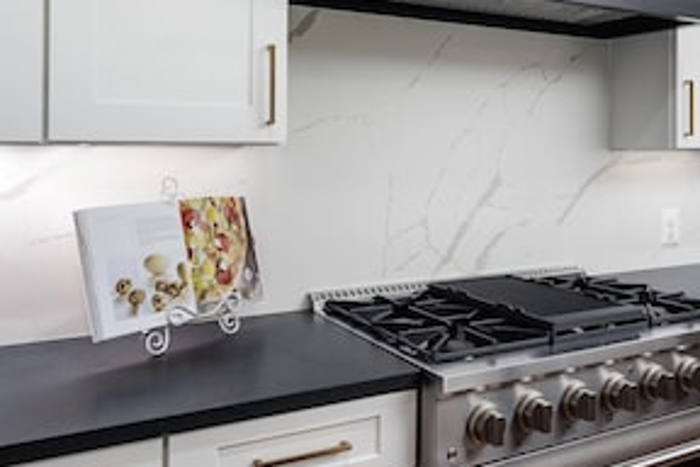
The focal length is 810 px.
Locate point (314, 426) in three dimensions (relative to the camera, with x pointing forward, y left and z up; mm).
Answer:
(1553, 55, -347)

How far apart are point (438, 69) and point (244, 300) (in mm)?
825

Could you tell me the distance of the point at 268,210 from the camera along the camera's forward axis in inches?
83.2

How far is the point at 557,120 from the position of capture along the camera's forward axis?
8.07ft

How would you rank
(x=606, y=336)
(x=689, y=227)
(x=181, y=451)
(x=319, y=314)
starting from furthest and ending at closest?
1. (x=689, y=227)
2. (x=319, y=314)
3. (x=606, y=336)
4. (x=181, y=451)

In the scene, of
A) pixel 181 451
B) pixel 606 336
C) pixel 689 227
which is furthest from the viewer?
pixel 689 227

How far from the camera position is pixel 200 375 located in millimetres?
1658

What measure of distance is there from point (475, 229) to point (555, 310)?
0.54 m

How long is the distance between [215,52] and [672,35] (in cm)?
140

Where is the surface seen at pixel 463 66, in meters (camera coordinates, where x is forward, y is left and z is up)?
(2.30, -0.33, 0.49)

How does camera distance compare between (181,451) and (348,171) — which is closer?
(181,451)

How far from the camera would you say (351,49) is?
2.14 metres

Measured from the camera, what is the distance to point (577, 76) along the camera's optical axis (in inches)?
97.5

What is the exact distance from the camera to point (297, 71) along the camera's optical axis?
2083 millimetres

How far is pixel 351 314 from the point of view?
202cm

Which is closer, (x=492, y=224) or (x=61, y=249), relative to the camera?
(x=61, y=249)

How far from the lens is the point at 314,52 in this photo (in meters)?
2.10

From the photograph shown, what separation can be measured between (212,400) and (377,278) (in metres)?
0.83

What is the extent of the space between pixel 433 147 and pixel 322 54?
1.38ft

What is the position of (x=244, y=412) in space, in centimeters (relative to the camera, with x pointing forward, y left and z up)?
(148, 17, -30)

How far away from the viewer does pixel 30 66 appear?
5.20ft

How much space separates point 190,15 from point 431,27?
0.79m

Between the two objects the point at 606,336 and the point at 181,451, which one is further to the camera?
the point at 606,336
